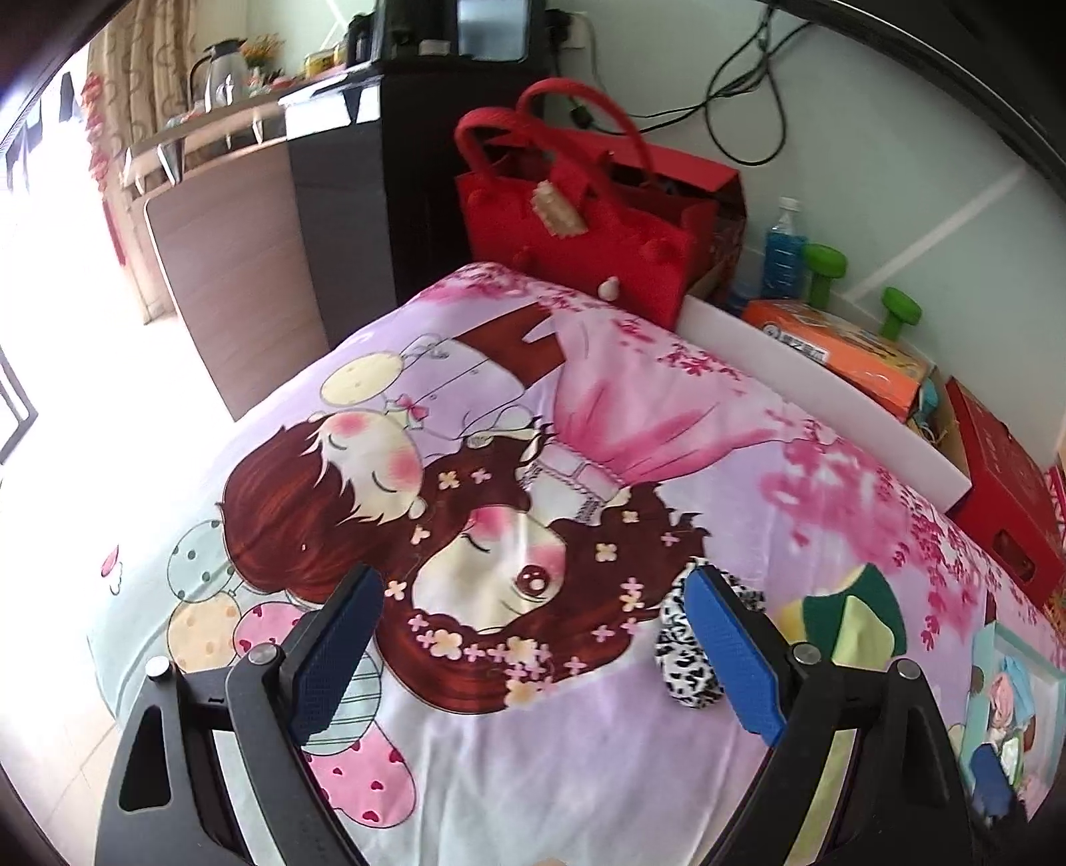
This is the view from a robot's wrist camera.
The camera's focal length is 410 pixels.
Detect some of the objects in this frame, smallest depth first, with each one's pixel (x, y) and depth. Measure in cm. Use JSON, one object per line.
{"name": "leopard print cloth", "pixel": [689, 678], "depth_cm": 17.1}
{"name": "orange cardboard box", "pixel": [874, 364], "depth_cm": 31.1}
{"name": "red box", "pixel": [691, 175], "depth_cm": 33.5}
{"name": "black cabinet", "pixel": [375, 160], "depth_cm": 37.8}
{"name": "red handbag", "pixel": [563, 221], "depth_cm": 38.4}
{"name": "green dumbbell", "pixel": [826, 264], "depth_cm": 42.9}
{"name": "blue liquid bottle", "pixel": [783, 274], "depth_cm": 50.0}

